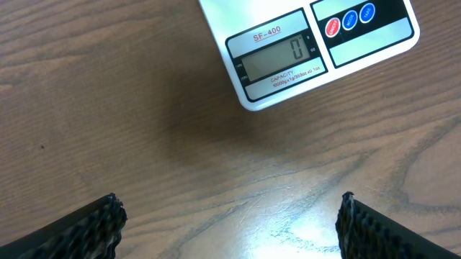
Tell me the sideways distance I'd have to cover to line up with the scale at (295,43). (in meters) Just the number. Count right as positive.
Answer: 0.051
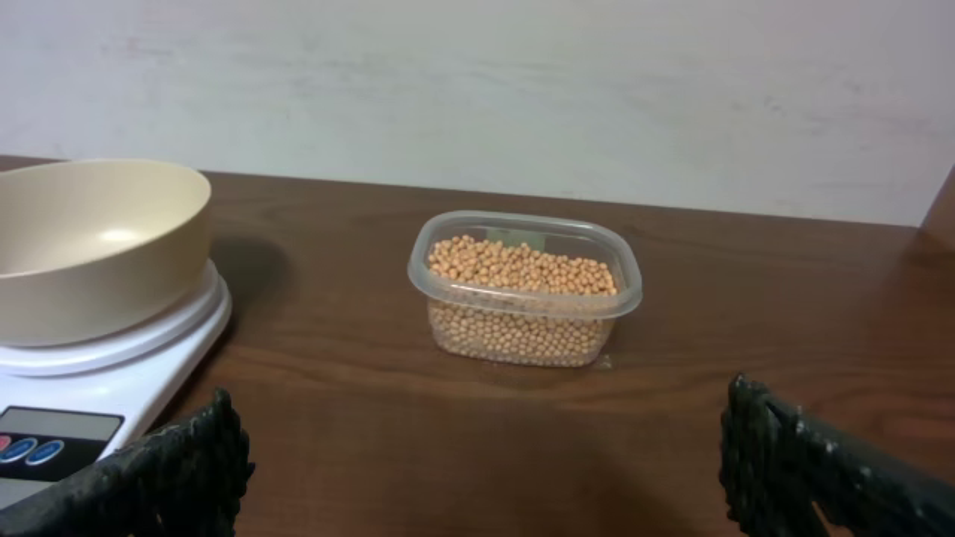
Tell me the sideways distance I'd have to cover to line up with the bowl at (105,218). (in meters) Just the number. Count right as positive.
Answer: -0.286
